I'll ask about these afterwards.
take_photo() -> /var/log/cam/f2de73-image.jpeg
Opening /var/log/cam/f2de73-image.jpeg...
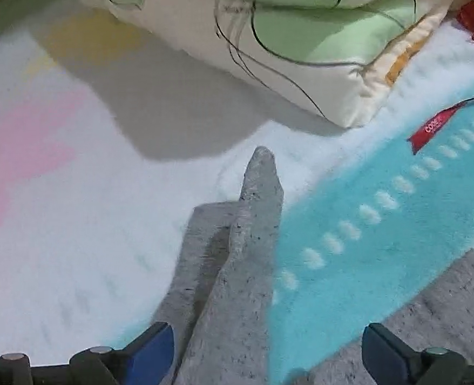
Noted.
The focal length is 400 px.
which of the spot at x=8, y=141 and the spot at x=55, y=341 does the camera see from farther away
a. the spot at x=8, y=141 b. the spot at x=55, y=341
a. the spot at x=8, y=141
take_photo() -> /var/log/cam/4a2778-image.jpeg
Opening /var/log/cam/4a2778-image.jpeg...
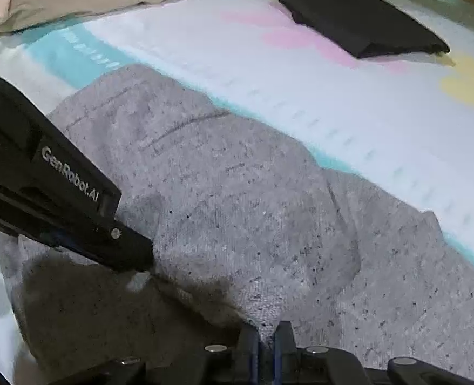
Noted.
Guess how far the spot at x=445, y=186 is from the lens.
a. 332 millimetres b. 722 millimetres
a. 332 millimetres
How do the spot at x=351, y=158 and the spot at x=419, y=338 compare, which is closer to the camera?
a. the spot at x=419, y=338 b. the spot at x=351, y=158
a. the spot at x=419, y=338
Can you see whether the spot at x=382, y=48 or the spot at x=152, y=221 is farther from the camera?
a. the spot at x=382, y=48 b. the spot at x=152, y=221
a. the spot at x=382, y=48
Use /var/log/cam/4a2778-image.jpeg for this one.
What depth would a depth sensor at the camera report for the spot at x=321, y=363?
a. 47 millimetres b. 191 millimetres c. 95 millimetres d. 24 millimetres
c. 95 millimetres
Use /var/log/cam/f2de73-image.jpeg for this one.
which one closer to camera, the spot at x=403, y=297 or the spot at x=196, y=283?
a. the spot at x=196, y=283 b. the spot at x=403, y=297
b. the spot at x=403, y=297
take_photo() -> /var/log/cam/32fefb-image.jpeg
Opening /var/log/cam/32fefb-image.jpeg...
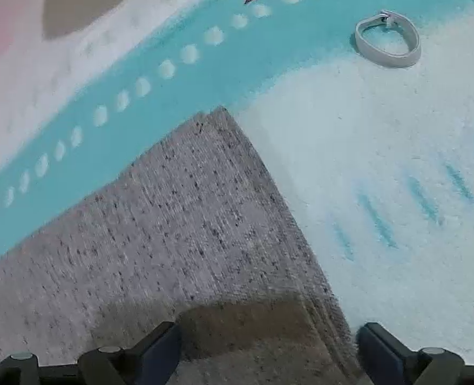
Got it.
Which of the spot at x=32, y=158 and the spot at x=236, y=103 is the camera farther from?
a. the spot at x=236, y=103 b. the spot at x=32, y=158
b. the spot at x=32, y=158
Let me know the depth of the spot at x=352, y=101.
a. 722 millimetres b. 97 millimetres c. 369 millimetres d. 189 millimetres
d. 189 millimetres
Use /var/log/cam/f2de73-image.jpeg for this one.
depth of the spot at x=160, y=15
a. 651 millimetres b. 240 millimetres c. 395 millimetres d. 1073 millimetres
c. 395 millimetres
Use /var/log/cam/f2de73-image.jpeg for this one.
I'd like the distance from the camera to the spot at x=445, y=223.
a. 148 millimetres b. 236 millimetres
b. 236 millimetres
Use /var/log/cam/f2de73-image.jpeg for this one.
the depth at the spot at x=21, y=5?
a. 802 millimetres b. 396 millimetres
a. 802 millimetres
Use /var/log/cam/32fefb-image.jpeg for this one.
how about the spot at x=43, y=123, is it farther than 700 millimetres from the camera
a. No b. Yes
a. No
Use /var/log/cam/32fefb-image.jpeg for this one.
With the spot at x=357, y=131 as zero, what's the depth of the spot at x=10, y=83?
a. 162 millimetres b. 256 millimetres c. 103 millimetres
a. 162 millimetres
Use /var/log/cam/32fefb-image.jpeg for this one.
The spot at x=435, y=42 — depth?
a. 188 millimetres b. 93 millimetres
a. 188 millimetres
